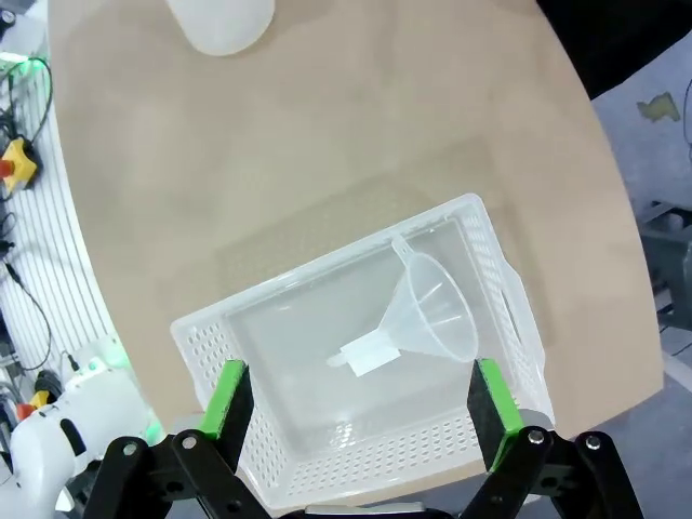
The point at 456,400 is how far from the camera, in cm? About 37.0 centimetres
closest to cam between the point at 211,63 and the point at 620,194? The point at 620,194
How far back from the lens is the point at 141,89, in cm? About 38.8 centimetres
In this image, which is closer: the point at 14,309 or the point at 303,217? The point at 303,217
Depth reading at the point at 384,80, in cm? About 34.7 centimetres
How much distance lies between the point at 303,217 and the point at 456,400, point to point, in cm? About 23.9 centimetres
